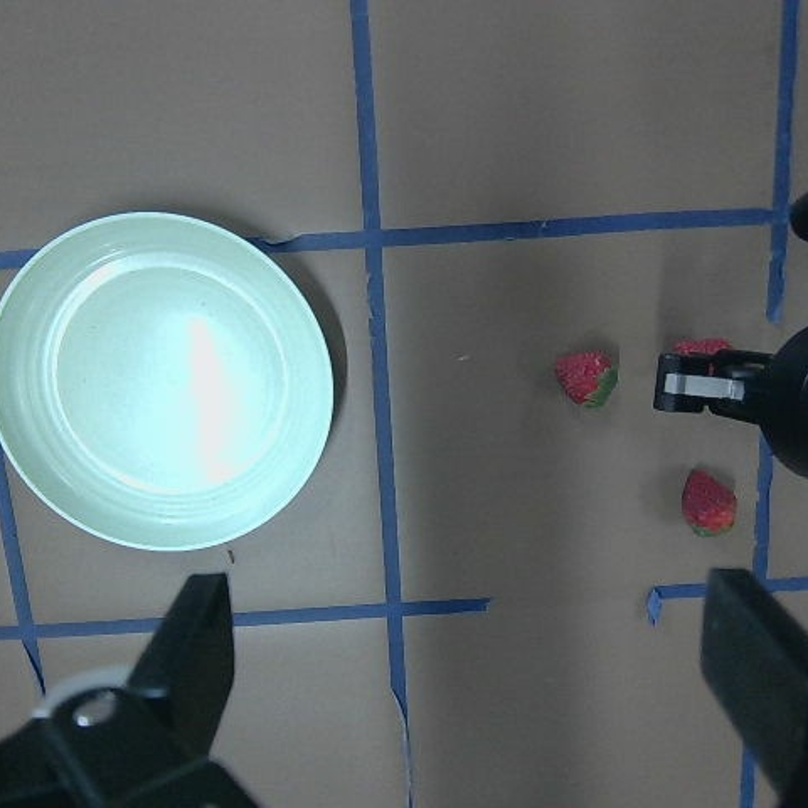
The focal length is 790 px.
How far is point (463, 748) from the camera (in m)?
0.535
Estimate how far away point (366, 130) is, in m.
0.444
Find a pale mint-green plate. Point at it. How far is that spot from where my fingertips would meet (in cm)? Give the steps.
Where the fingertips would meet: pixel (466, 592), depth ≈ 15.9 cm
Pale mint-green plate: pixel (157, 371), depth ≈ 46.7 cm
Forward = object depth - fingertip depth = 46.7 - 15.9 = 30.8 cm
Right of the fingertips ≈ -16.1 cm
Down from the fingertips ≈ -5.6 cm
Distance = √(forward² + right² + down²) = √(30.8² + (-16.1)² + (-5.6)²) = 35.2 cm
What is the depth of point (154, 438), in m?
0.476
